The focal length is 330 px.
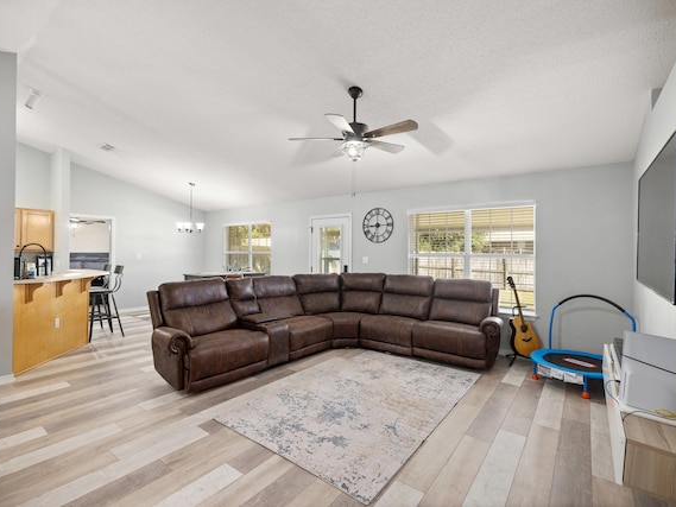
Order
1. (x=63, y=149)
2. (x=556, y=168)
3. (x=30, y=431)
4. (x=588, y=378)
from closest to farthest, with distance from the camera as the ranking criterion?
(x=30, y=431)
(x=588, y=378)
(x=556, y=168)
(x=63, y=149)

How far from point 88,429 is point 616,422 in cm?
330

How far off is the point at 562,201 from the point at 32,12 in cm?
563

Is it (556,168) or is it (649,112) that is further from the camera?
(556,168)

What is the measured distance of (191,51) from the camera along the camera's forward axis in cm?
290

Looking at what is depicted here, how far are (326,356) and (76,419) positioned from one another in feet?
8.07

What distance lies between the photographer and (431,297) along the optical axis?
4.60m

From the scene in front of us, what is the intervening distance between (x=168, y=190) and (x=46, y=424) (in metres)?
5.77

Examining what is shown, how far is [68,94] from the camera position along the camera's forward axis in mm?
4058

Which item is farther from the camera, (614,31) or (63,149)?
(63,149)

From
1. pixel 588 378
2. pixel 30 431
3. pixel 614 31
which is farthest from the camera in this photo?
pixel 588 378

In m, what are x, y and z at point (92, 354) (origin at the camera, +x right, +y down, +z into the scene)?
(-3.06, 1.26, 4.19)

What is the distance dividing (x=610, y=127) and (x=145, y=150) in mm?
6088

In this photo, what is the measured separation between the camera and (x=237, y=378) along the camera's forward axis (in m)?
3.32

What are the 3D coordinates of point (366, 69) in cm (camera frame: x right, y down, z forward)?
(24, -151, 272)

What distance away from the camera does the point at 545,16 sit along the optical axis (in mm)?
1975

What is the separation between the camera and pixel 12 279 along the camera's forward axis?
3348 mm

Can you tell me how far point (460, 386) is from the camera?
10.6ft

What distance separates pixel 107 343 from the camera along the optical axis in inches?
184

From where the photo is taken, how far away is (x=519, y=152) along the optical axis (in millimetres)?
3794

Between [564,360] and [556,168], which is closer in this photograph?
[564,360]

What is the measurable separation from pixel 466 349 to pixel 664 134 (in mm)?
2493

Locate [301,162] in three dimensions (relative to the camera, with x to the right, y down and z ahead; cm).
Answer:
(-55, -138, 500)
